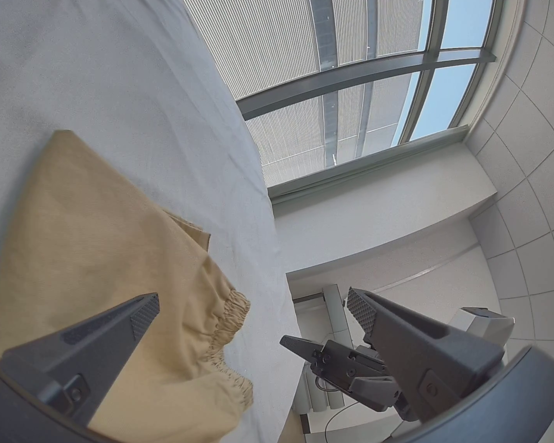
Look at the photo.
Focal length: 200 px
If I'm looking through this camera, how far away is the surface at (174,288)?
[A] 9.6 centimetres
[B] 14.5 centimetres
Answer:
[B]
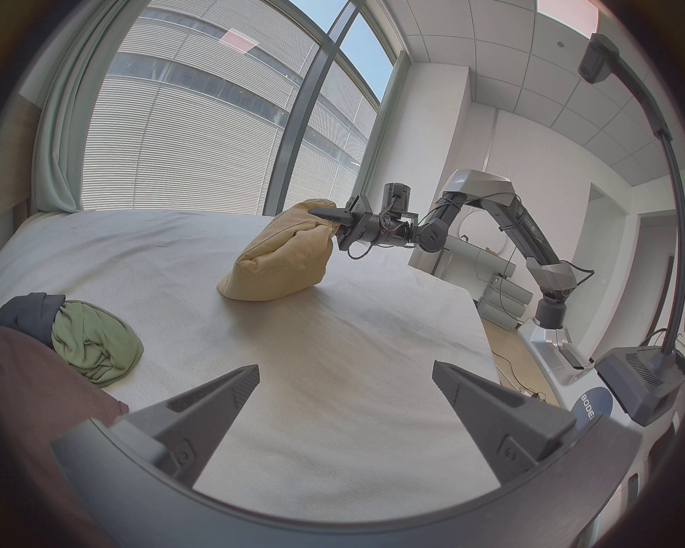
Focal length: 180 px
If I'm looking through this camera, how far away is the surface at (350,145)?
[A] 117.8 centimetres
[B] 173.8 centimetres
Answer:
[B]
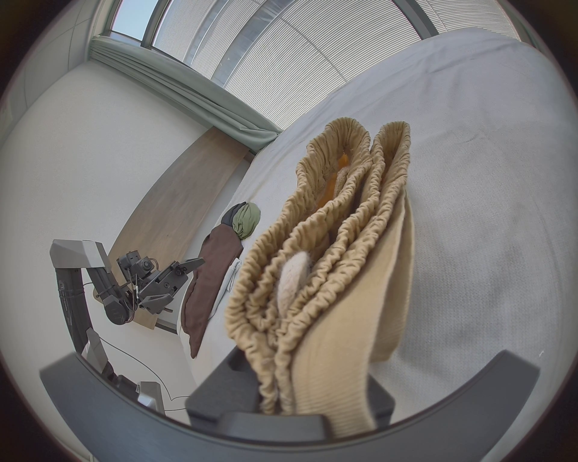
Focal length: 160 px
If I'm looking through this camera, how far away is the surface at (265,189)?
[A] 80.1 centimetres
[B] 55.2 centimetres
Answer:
[B]
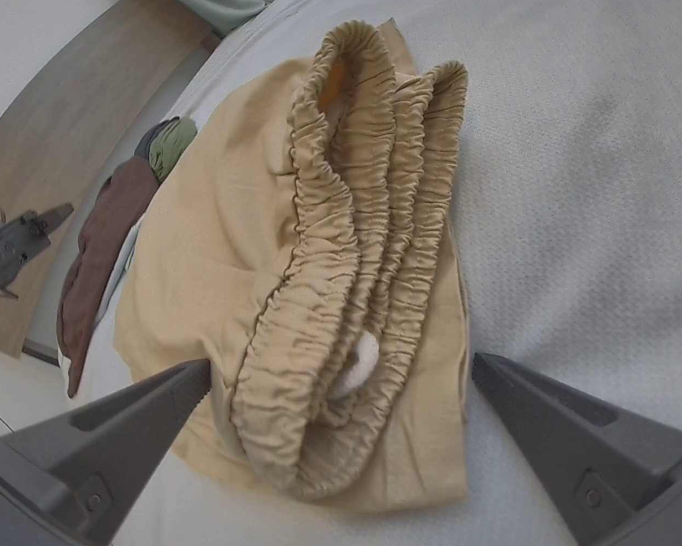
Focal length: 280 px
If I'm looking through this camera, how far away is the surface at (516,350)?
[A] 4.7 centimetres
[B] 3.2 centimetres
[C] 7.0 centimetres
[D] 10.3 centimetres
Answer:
[C]
